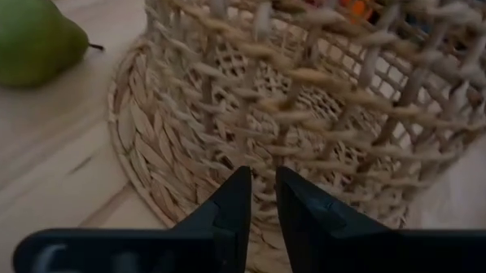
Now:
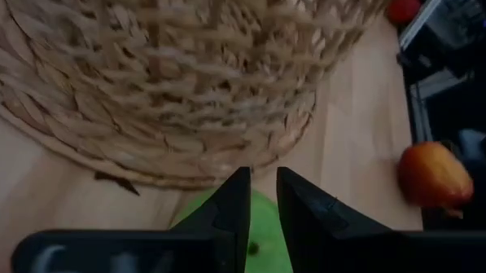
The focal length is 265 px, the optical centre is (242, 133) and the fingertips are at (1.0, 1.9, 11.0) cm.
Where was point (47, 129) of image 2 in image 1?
[175, 219]
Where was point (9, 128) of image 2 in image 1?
[150, 214]
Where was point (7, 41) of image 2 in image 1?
[159, 147]
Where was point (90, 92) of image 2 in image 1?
[208, 188]
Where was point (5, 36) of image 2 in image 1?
[158, 142]
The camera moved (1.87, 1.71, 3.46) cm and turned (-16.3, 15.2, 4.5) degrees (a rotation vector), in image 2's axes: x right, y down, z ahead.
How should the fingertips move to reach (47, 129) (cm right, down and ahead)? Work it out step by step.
Match in image 1: (175, 219)
Lens distortion: small
Corrected for the turn = (175, 219) rotated by (16.3, -15.2, -4.5) degrees = (103, 153)
Parallax in x = 103 - 47 = 56 px
Pixels from centre = 103 - 242 = -139 px
Depth = (focal length * move right - pixels from centre * move ahead) / parallax = (265 * 1.87 - (-139) * 3.46) / 56 = (495.55 - (-480.94)) / 56 = 976.49 / 56 = 17.4 cm
Right of the camera ≈ -13.0 cm
Down from the camera ≈ -0.2 cm
From the fingertips = (right, down, depth) - fingertips = (-13.0, -0.2, 17.4) - (1.0, 1.9, 11.0) = (-14.0, -2.1, 6.4) cm
Between the fingers? no
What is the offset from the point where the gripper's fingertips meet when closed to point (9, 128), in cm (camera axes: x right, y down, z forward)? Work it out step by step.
Match in image 1: (150, 214)
Lens distortion: small
Corrected for the turn = (150, 214) rotated by (16.3, -15.2, -4.5) degrees = (73, 152)
Parallax in x = 73 - 9 = 64 px
Pixels from centre = 73 - 242 = -169 px
Depth = (focal length * move right - pixels from centre * move ahead) / parallax = (265 * 1.87 - (-169) * 3.46) / 64 = (495.55 - (-584.74)) / 64 = 1080.29 / 64 = 16.9 cm
Right of the camera ≈ -15.1 cm
Down from the camera ≈ -0.3 cm
From the fingertips = (right, down, depth) - fingertips = (-15.1, -0.3, 16.9) - (1.0, 1.9, 11.0) = (-16.1, -2.2, 5.9) cm
Between the fingers? no
